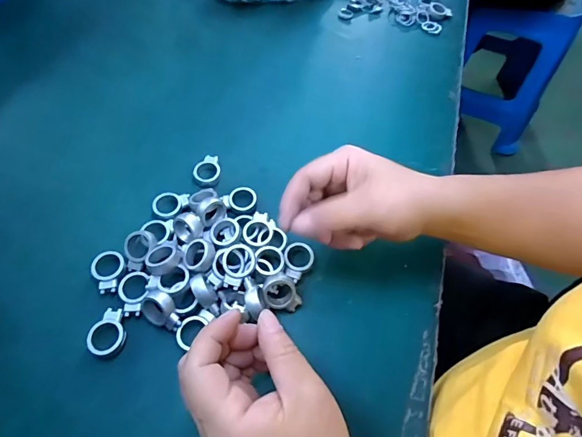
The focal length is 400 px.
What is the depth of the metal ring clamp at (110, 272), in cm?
32.6
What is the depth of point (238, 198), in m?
0.367
